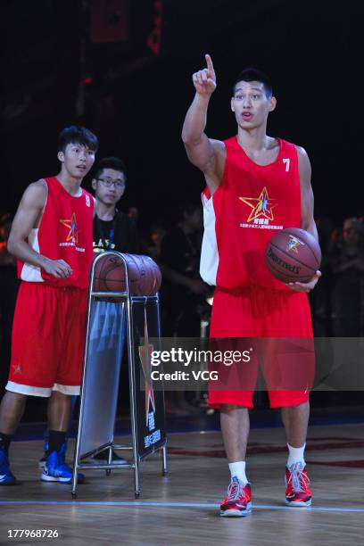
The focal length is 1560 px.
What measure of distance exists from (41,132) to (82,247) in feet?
51.9

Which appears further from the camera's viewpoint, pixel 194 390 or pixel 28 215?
pixel 194 390

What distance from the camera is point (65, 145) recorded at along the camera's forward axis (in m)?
9.30

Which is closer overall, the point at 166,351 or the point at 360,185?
the point at 166,351

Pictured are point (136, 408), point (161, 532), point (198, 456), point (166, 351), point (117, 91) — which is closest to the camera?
point (161, 532)

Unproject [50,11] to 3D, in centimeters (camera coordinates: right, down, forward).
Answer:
(-208, -414, 2459)

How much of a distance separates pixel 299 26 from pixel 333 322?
961 cm

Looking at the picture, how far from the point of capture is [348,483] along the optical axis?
351 inches

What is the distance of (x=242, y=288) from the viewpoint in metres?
7.91

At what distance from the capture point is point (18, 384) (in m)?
9.03

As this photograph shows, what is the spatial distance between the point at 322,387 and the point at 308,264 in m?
9.92

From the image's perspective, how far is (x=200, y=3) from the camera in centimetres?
2408

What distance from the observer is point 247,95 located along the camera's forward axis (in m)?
7.80

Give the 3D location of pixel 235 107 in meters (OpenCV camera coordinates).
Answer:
(0.27, -0.84, 7.89)

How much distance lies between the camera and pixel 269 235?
7.85 meters

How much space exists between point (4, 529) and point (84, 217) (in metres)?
2.89

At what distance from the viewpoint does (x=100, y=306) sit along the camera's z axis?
932cm

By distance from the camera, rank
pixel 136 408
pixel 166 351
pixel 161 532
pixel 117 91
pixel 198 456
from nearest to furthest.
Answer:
pixel 161 532 → pixel 136 408 → pixel 198 456 → pixel 166 351 → pixel 117 91

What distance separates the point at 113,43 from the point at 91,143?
467 inches

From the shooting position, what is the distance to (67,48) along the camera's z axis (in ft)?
67.9

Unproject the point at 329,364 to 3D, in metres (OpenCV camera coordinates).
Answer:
(1.62, 1.00, 17.09)

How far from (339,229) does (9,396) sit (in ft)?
34.9

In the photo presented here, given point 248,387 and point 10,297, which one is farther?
point 10,297
